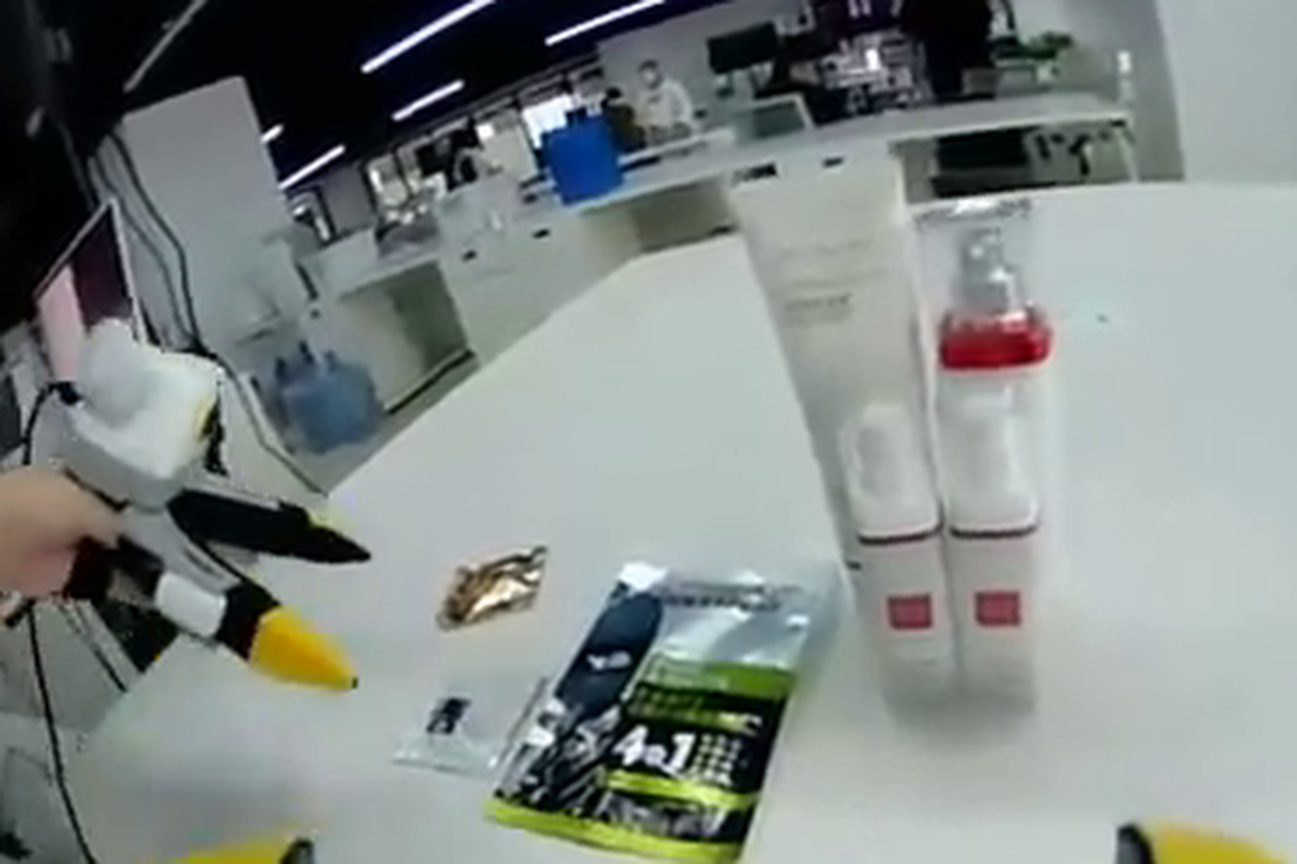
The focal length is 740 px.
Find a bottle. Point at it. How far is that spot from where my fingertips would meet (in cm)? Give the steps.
Where the fingertips would meet: at (774, 816), depth ≈ 12.8 cm
Bottle: at (886, 470), depth ≈ 21.2 cm
Forward = object depth - fingertip depth = 21.2 - 12.8 = 8.4 cm
Right of the fingertips ≈ 4.0 cm
Down from the fingertips ≈ -6.9 cm
Straight-line distance = √(forward² + right² + down²) = √(8.4² + 4.0² + (-6.9)²) = 11.6 cm
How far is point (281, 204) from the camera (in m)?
3.814
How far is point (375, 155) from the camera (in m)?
4.923
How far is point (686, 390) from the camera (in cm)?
60.7
